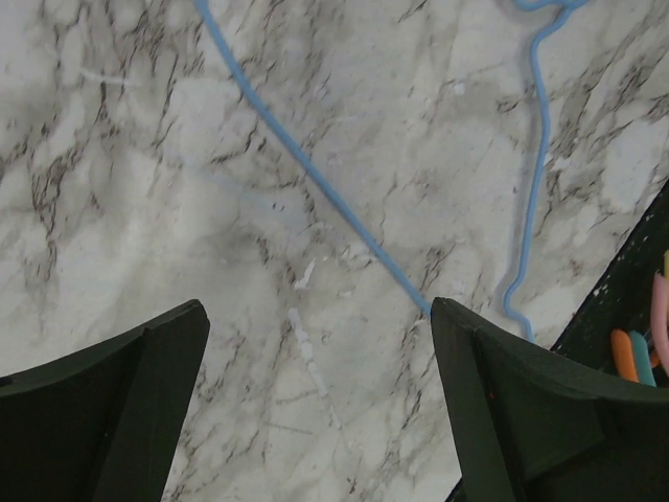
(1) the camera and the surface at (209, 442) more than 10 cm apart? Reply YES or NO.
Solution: YES
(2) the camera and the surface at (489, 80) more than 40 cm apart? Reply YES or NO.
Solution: NO
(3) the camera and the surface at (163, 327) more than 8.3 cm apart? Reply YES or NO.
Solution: YES
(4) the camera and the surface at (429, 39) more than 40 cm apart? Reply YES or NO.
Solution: NO
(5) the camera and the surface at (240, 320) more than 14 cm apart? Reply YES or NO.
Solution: YES
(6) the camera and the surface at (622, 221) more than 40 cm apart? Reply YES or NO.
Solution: NO
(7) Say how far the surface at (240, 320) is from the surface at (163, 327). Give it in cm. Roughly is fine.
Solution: 12
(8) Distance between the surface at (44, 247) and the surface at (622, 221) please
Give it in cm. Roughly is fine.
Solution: 33
